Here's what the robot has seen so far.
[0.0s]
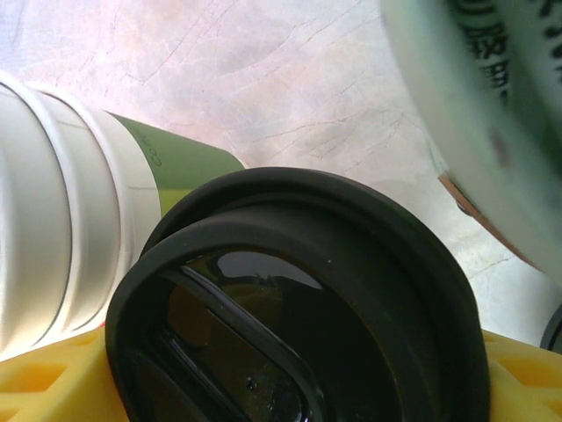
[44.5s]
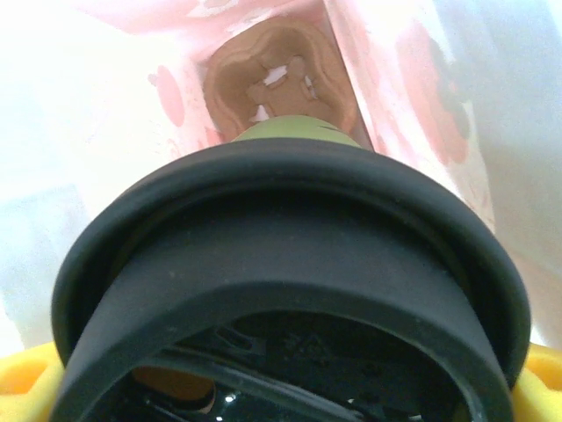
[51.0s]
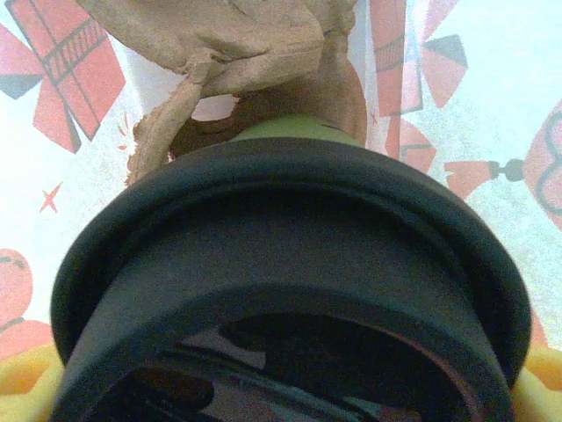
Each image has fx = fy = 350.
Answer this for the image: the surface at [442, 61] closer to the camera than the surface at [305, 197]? No.
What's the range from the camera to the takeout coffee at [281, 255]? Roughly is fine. It's roughly 6 cm from the lens.
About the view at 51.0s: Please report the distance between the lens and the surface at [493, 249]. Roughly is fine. Its depth is about 7 cm.
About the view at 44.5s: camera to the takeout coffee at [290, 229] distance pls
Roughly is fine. Depth: 6 cm.
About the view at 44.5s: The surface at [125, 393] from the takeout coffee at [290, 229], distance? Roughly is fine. Straight line: 5 cm.
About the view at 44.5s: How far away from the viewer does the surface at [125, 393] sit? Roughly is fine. Maybe 7 cm.
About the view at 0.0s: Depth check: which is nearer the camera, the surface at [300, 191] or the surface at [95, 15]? The surface at [300, 191] is the nearer one.
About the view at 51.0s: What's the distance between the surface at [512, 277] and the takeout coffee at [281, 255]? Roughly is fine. That's roughly 5 cm.
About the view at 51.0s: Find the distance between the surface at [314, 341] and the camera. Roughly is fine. 7 cm from the camera.
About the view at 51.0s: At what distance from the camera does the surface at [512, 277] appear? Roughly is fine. About 7 cm.
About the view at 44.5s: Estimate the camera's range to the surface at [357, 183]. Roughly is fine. 6 cm from the camera.
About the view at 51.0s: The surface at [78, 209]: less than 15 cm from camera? No.
